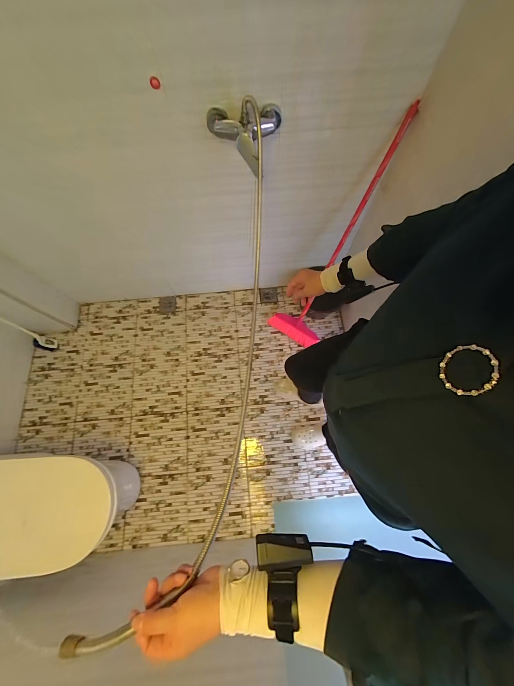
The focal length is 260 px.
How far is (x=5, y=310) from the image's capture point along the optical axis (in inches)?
48.03

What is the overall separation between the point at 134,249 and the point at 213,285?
17.80 inches

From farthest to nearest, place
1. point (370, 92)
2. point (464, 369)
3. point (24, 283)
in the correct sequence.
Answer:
point (24, 283) → point (370, 92) → point (464, 369)

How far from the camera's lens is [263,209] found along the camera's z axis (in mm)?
1031

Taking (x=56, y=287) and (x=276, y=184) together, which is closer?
(x=276, y=184)

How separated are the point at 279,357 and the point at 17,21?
4.340 feet

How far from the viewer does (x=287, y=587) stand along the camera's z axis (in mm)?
311

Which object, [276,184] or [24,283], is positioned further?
[24,283]

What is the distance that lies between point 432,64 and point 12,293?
1.703m

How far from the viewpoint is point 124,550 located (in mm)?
1156

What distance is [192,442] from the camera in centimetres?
131.5

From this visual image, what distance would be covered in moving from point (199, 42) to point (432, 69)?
0.577 metres

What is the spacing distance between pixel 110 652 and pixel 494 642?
0.869 meters

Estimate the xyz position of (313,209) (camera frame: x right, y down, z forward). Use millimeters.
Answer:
(229, -538, 1058)

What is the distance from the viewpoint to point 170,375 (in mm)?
1428

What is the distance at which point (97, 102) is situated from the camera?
2.222ft

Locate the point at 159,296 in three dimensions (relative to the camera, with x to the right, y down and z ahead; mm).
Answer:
(-581, -276, 1565)

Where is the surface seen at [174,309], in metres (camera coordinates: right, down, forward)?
(-0.488, -0.201, 1.556)

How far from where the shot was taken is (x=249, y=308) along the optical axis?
5.054 feet

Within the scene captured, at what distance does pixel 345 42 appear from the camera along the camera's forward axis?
587 mm

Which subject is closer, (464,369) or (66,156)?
(464,369)

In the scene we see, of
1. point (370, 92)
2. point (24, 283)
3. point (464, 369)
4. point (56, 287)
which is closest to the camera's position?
point (464, 369)

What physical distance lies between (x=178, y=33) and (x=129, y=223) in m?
0.638
